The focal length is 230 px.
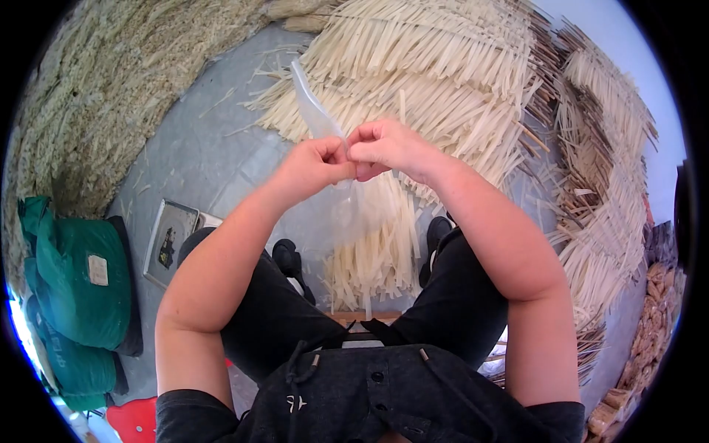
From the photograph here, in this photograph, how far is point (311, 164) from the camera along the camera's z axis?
0.26 meters

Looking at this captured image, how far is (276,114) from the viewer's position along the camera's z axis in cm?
85.2

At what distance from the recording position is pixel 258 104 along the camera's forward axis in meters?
0.90

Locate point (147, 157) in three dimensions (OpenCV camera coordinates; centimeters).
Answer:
(-110.5, -33.2, 85.6)

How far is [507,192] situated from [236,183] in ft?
3.64

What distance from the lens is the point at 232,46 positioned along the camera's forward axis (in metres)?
1.03

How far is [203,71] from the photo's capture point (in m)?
0.97

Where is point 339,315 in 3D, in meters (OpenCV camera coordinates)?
(-0.023, 0.307, 0.664)

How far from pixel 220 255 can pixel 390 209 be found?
580 mm

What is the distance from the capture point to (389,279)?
2.282ft

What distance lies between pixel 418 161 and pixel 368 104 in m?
0.69

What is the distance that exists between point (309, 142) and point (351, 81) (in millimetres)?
706

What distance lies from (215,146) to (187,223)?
0.39 meters

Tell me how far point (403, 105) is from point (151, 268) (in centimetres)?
115.8

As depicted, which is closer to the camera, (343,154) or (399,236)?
(343,154)

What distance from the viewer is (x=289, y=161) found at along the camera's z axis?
259 mm

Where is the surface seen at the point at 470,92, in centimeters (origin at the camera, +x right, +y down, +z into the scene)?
(46.8, -47.5, 67.4)

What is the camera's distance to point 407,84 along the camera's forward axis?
0.74 m

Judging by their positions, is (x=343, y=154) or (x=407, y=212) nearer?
(x=343, y=154)

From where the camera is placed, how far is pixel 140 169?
0.84 metres
